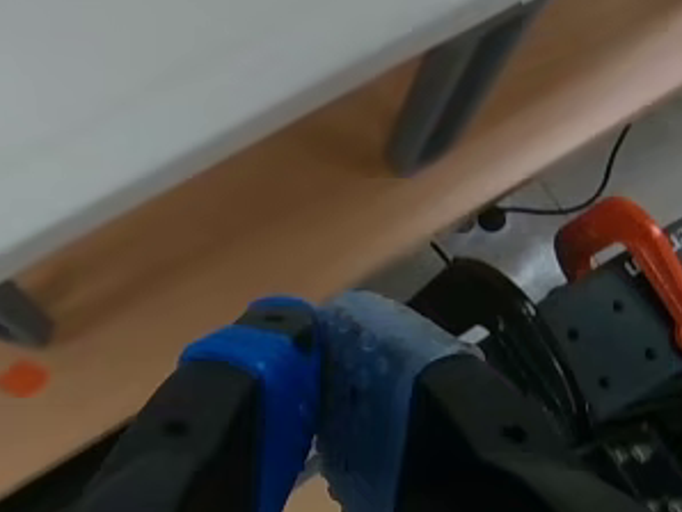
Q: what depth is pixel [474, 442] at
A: 3.7 inches from the camera.
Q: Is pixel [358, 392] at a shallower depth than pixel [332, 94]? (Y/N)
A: Y
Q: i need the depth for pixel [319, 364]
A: That's 5.1 inches.
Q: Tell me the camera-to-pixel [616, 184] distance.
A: I'd say 50.5 inches.
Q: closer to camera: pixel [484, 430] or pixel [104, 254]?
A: Pixel [484, 430] is the nearer one.
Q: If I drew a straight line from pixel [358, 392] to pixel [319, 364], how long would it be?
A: Roughly 0.4 inches in a straight line.
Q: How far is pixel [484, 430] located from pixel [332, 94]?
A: Looks like 9.1 inches.
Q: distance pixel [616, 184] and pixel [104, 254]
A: Approximately 37.0 inches.
